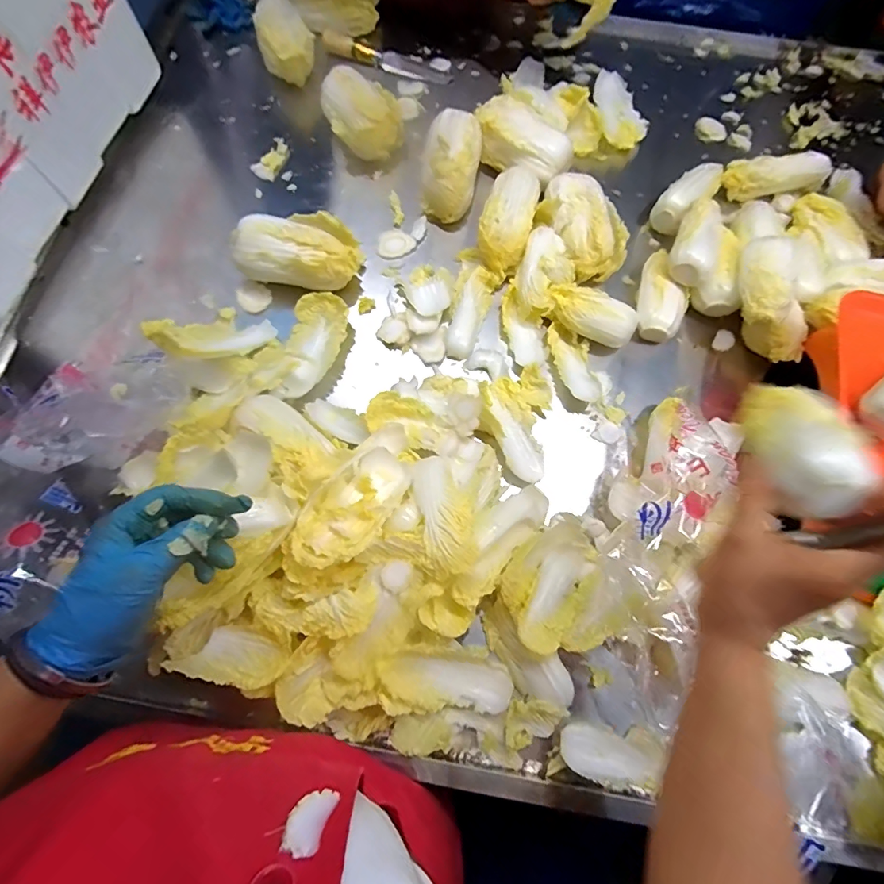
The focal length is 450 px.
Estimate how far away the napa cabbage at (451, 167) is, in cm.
59.8
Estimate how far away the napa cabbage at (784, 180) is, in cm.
61.3
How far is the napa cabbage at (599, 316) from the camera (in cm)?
53.9
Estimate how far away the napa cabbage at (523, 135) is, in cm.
60.8
